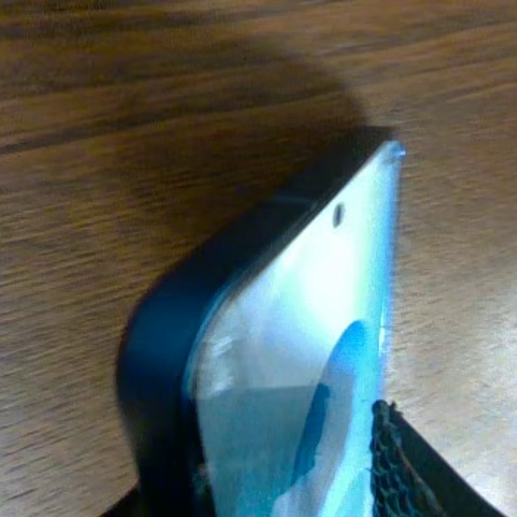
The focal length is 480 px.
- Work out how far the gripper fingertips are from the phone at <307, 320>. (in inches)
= 1.1
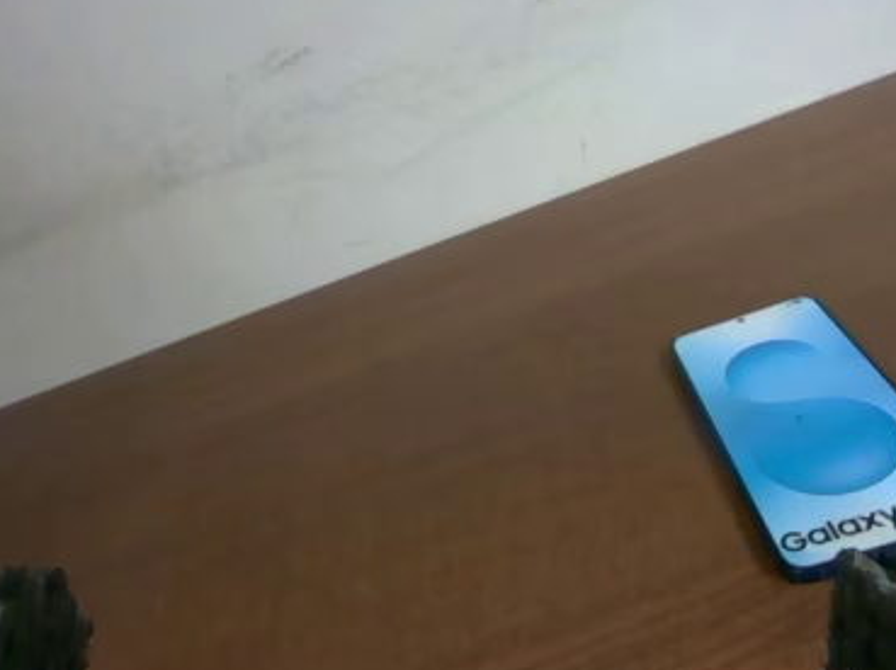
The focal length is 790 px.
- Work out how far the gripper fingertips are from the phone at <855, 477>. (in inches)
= 9.9
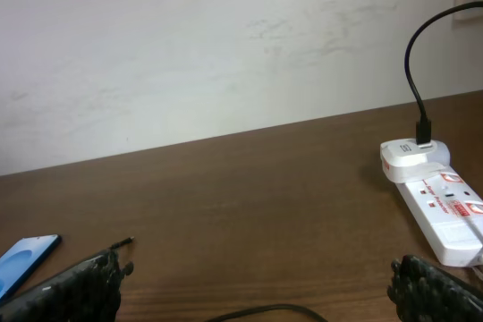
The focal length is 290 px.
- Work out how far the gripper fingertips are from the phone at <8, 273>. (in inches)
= 17.7
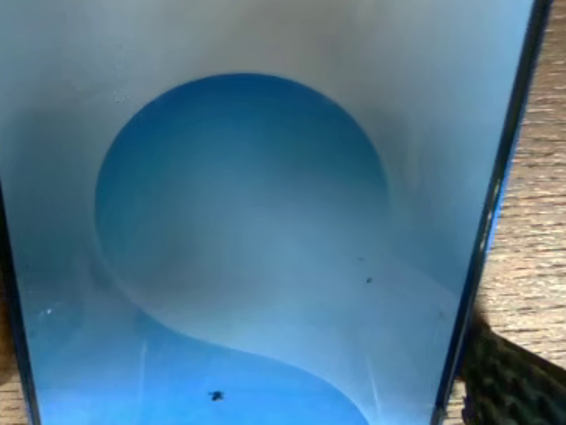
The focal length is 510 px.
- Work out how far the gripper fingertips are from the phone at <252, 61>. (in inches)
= 2.2
